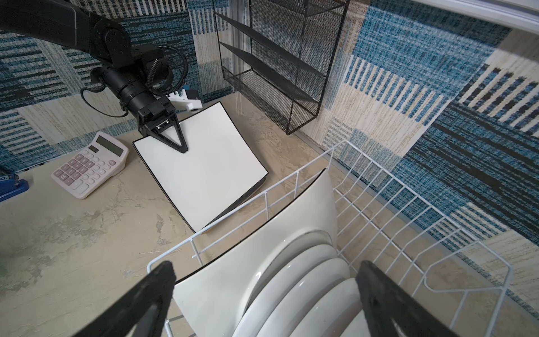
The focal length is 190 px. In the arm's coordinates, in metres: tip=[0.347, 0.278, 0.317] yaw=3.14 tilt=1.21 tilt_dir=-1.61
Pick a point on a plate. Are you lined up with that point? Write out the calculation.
Plate: at (332, 271)
Going straight down, the gripper lands at: (253, 313)
Offset right in the picture ≈ 0.092 m
Offset up in the picture ≈ 0.037 m
Picture right, in the arm's axes = (cos(yaw), sin(yaw)) = (cos(3.14), sin(3.14)) = (-1.000, 0.002)
Picture up, in the arm's axes = (-sin(yaw), cos(yaw)) = (-0.002, -1.000)
Move = offset right * picture right + offset up * picture up = 0.092 * (-1.000, 0.002) + 0.037 * (-0.002, -1.000) = (-0.092, -0.037) m
New position = tip + move = (0.347, 0.278) + (-0.092, -0.037) = (0.255, 0.241) m
Distance to move = sqrt((-0.092)^2 + (-0.037)^2) = 0.099 m
Lined up (within 0.02 m)? 0.099 >= 0.02, so no
